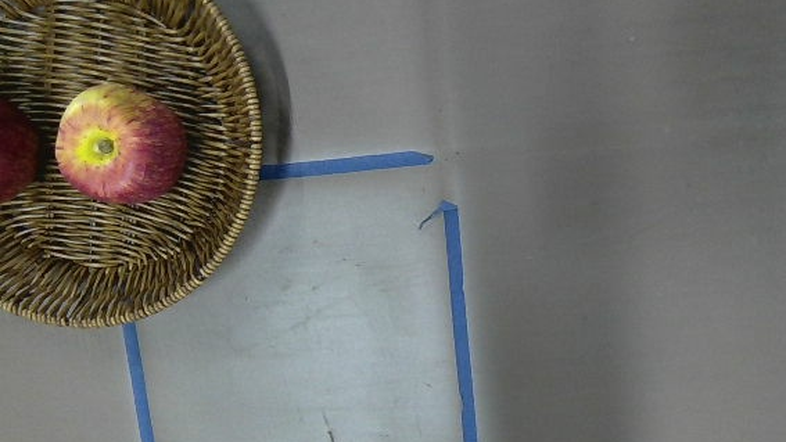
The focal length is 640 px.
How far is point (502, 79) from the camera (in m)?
0.424
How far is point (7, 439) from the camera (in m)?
0.470
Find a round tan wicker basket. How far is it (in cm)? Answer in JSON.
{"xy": [93, 9], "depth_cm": 41.9}
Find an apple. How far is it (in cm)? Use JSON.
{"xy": [121, 143], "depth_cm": 37.0}
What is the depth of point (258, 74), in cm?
42.9
